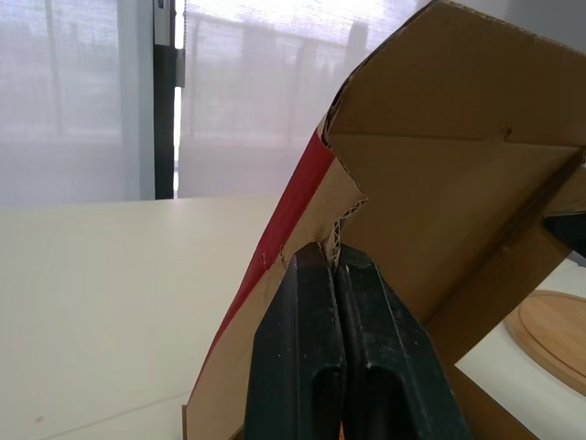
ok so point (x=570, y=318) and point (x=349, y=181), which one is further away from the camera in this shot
Probably point (x=570, y=318).

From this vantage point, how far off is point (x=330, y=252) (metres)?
0.082 meters or so.

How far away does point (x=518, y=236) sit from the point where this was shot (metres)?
That's 0.227 meters.

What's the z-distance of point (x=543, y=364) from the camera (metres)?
Maybe 0.379 meters.

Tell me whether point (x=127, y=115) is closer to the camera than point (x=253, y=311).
No

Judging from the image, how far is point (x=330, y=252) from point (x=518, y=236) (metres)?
Roughly 0.197 meters in a straight line.

